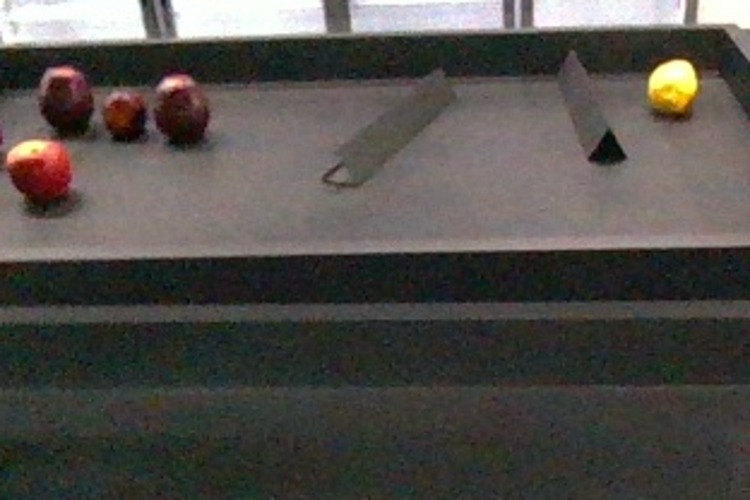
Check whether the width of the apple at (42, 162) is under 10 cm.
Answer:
Yes.
